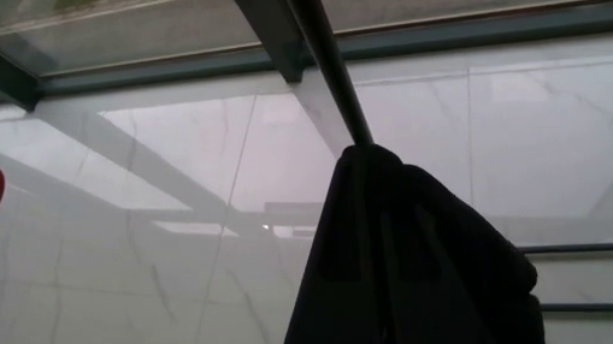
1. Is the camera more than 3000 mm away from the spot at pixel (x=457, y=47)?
No.
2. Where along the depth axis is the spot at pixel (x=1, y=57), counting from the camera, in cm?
186.3 cm.
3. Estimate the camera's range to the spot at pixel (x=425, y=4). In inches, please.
49.2 in.
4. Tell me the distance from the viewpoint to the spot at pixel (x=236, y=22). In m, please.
1.436 m.
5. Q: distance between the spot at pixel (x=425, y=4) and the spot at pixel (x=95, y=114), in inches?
57.5 in.
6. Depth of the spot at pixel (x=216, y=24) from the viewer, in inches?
57.3 in.
